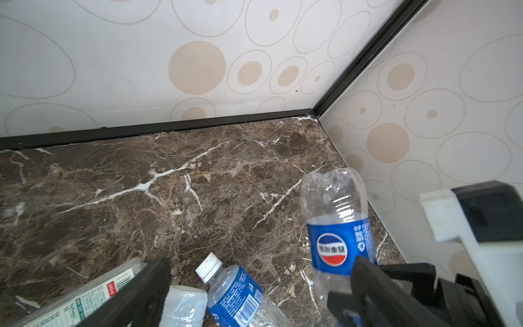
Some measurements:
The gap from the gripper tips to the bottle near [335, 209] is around 0.102 meters.
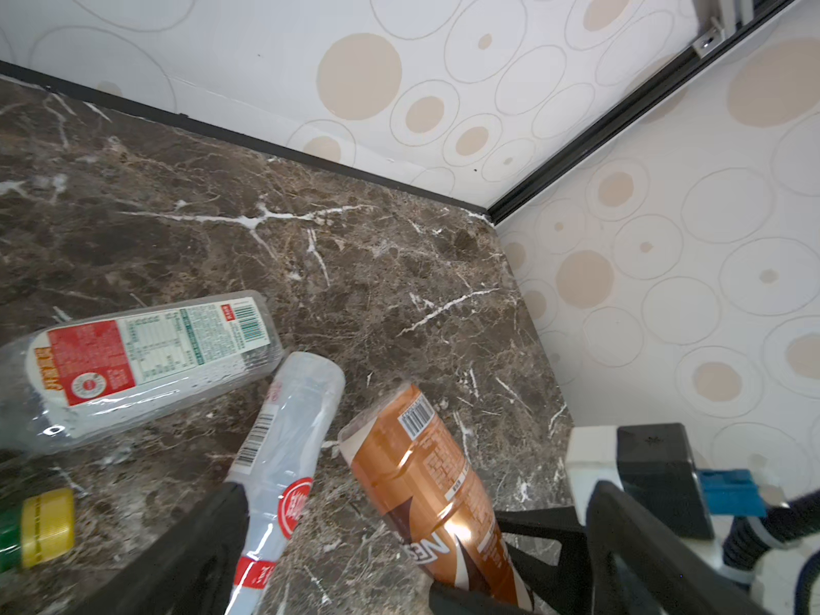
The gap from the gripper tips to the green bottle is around 0.195 meters.
